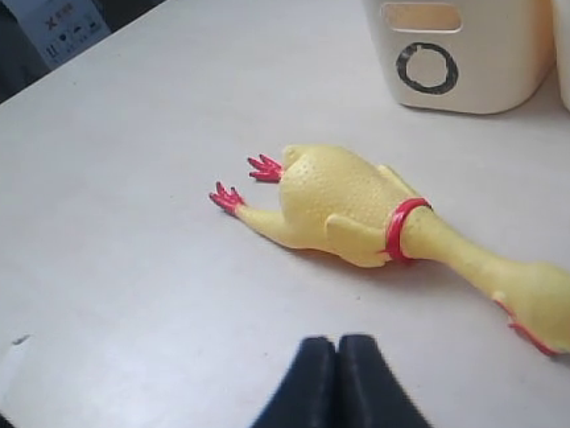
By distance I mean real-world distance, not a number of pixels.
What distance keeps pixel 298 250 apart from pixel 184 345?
0.12 metres

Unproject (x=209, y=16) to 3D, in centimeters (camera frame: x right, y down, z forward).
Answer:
(-11.5, -30.1, 100.7)

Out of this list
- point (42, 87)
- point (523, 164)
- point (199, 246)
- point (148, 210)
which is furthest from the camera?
point (42, 87)

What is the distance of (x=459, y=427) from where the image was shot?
380 mm

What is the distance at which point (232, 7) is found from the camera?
3.322 ft

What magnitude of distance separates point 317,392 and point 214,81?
2.534 ft

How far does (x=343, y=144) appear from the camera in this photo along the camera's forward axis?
639 mm

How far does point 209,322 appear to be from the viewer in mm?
512

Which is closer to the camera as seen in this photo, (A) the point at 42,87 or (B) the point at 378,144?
(B) the point at 378,144

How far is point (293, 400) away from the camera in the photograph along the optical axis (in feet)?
0.30

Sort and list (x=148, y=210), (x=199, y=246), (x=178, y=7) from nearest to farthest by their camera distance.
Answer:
(x=199, y=246) → (x=148, y=210) → (x=178, y=7)

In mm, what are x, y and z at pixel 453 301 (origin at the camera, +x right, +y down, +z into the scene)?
(118, 62, 450)

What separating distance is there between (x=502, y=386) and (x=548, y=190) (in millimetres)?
183

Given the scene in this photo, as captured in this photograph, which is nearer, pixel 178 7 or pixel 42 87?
pixel 42 87

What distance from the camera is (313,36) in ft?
2.78

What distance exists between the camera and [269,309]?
1.648 feet

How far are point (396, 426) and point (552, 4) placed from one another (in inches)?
20.00

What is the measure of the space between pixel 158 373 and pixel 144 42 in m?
0.65

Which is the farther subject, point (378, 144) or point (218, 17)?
point (218, 17)

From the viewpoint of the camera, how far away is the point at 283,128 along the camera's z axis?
69.7 centimetres

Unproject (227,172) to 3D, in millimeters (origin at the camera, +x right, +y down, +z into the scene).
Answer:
(-58, -42, 666)

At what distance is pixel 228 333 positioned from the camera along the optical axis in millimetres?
497

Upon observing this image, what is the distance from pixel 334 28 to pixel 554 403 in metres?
0.60
